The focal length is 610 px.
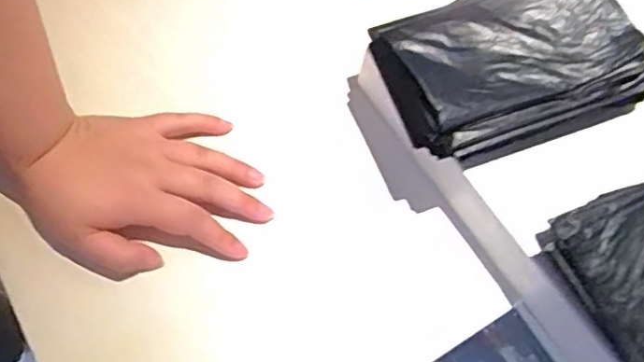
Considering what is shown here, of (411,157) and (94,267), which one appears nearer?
(94,267)

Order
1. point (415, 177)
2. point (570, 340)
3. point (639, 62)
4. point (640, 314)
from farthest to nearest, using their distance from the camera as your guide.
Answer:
1. point (570, 340)
2. point (415, 177)
3. point (639, 62)
4. point (640, 314)

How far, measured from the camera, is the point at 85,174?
0.392 meters

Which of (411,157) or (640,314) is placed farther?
(411,157)

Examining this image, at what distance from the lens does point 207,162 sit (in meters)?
0.429

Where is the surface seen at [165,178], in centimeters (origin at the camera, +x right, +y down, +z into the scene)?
(-10.6, -0.2, 41.0)

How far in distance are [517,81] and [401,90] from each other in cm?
7.1

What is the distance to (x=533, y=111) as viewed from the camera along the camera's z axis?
38.9 centimetres

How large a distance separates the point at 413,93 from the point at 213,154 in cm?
14.7

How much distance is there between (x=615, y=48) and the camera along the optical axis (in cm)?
39.7

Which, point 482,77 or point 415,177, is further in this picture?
point 415,177

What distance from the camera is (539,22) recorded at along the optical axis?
407 mm

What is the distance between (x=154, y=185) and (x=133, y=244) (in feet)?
0.139

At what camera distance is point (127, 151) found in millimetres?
411

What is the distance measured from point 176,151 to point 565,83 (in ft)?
0.851

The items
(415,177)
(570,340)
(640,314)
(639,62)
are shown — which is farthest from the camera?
(570,340)

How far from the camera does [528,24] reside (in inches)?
16.07

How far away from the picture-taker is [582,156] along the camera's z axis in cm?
65.3

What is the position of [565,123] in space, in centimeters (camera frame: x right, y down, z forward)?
(15.5, -3.7, 40.3)

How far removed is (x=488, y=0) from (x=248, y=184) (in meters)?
0.209

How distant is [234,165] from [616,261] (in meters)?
0.249

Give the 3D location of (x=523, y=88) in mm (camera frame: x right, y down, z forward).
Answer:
(125, -58, 390)

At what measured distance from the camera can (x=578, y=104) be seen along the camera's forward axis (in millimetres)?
397
